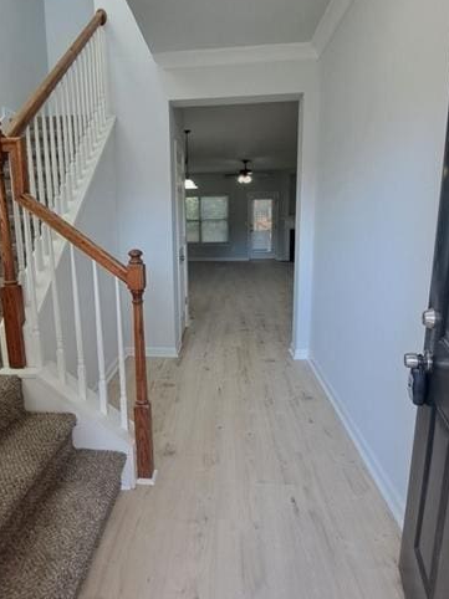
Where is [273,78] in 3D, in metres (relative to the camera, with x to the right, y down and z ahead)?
(0.38, -1.78, 3.25)

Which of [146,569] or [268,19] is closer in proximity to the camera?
[146,569]

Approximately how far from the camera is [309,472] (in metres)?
2.08

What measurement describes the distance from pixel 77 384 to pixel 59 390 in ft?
0.54

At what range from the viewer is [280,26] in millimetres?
2848

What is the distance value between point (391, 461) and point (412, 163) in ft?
4.27

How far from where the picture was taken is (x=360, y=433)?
226cm

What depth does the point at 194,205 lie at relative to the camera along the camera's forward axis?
434 inches

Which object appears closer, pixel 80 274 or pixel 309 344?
pixel 80 274

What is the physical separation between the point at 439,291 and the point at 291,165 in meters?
9.20

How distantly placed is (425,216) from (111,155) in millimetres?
2681

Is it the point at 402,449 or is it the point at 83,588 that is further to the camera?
the point at 402,449

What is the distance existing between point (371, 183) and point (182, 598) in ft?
6.63

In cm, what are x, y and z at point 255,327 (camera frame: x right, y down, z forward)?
(34, 33, 468)

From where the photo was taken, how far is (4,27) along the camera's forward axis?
141 inches

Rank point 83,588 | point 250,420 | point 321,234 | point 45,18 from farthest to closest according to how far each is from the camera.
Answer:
point 45,18, point 321,234, point 250,420, point 83,588

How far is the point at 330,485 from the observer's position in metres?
1.99

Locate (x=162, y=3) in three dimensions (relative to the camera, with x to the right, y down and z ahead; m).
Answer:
(-0.40, -1.86, 2.48)

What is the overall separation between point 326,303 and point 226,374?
3.23 ft

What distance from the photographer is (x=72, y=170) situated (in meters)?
2.64

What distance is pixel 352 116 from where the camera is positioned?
242 cm

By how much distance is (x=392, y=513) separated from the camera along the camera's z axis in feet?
5.91

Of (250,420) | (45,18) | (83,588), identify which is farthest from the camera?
(45,18)
